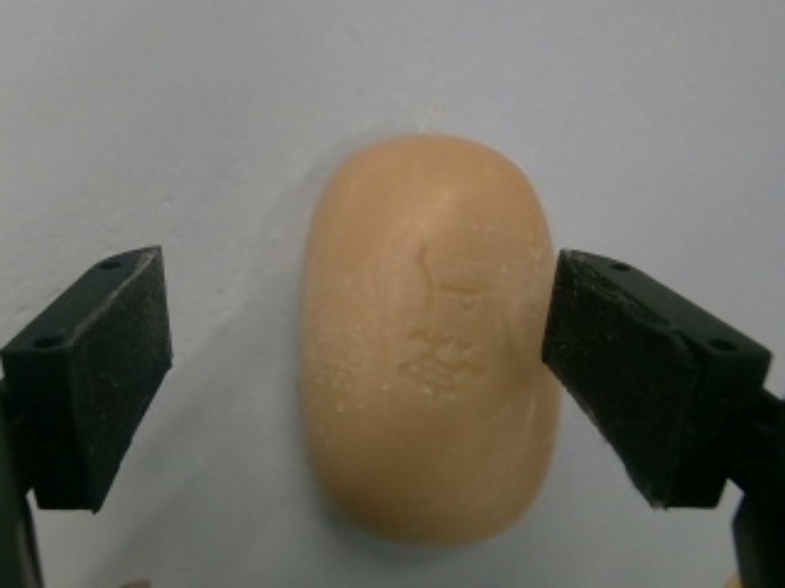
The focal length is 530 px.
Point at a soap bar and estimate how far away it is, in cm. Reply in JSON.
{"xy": [430, 388], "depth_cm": 10.9}
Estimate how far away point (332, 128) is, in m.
0.15
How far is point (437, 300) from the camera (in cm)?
11.2
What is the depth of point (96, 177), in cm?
14.2
